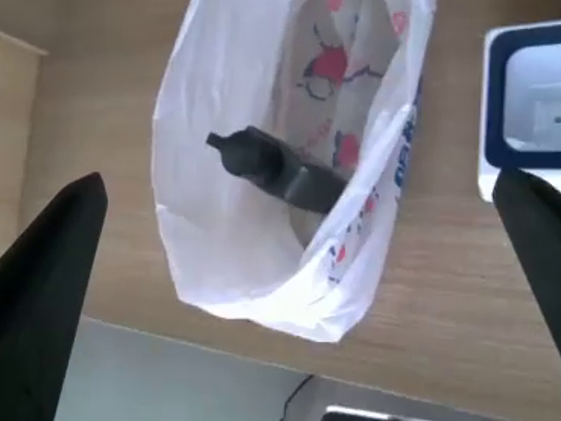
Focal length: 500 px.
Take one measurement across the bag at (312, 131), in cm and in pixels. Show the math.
Actual size ~ 20.3 cm
Edge pixels: (157, 105), (409, 148)
Size in the image = sqrt((409 - 157)**2 + (148 - 105)**2) = 256 px
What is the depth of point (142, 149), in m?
0.553
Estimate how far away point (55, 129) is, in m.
0.631
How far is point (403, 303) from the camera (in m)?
0.393
